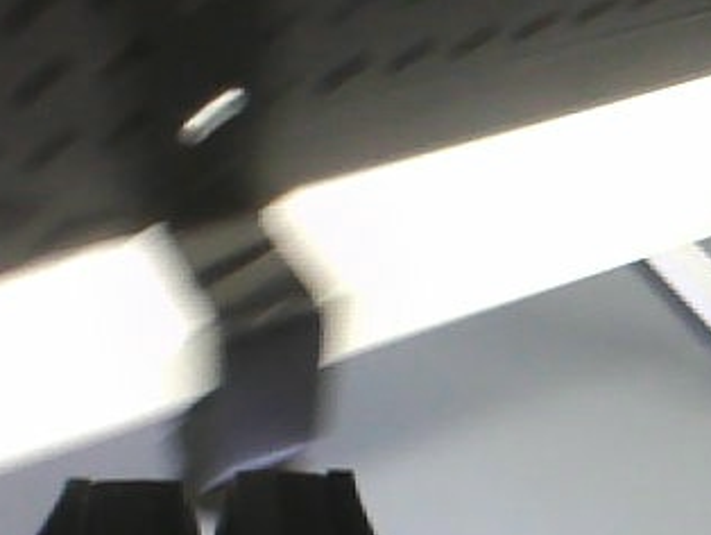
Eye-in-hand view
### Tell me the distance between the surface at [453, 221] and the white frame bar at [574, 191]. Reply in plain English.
Estimated: 0.031 m.

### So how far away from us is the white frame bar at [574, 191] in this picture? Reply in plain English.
It's 0.266 m away.

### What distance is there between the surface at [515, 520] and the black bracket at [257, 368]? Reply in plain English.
Close to 1.008 m.

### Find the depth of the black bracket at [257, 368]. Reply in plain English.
It's roughly 0.233 m from the lens.

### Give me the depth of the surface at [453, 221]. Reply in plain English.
Roughly 0.254 m from the viewpoint.

